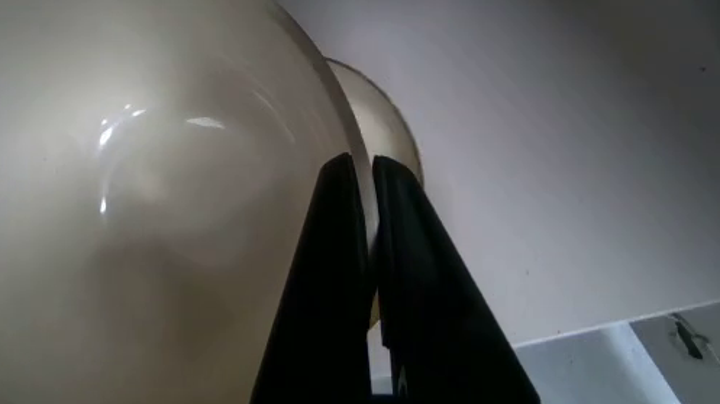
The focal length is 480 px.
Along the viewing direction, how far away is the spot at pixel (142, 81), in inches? 6.3 inches.
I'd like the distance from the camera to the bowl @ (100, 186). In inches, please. 6.7 inches.
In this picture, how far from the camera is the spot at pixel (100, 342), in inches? 6.4 inches.
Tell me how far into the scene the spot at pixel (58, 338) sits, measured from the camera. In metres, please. 0.157 metres.
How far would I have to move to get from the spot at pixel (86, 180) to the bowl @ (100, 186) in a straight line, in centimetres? 0.5 centimetres.
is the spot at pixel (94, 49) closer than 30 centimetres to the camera Yes.
